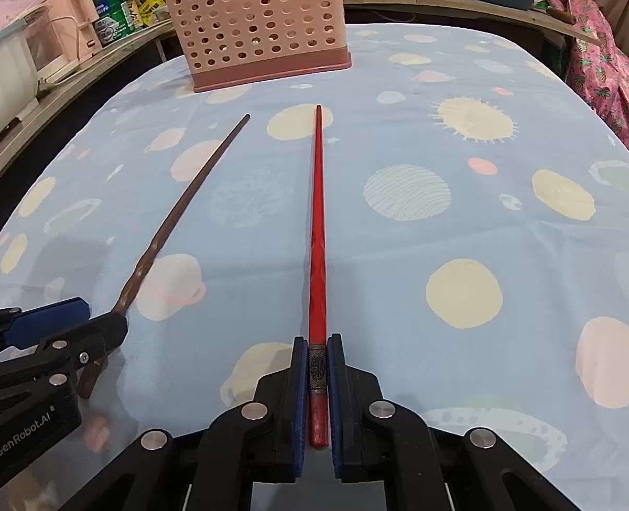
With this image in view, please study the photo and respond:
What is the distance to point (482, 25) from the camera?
58.2 cm

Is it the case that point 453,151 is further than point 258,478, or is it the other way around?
point 453,151

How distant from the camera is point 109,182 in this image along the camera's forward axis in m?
0.242

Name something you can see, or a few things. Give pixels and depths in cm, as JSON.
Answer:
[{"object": "tablecloth", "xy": [474, 229], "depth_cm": 15.3}, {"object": "red chopstick", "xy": [315, 208], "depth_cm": 17.4}, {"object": "basket", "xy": [260, 36], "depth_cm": 27.9}]

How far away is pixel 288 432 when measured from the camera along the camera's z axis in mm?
70

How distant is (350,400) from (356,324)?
0.175 feet

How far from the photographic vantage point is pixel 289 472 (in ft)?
0.203

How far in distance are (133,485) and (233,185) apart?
0.182 metres

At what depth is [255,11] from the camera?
0.256 metres

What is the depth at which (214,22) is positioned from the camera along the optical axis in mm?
266

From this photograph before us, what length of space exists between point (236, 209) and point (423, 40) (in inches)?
14.78

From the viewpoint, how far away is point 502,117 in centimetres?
21.6

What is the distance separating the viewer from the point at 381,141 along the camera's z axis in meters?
0.209

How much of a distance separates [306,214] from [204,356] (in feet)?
0.298

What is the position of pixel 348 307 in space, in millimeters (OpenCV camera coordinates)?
(15, 23, 139)

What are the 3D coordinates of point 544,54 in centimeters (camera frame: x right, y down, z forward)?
(63.3, -57.0, 60.1)

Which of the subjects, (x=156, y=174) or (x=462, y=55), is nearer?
(x=156, y=174)

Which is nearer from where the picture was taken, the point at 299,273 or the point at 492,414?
the point at 492,414
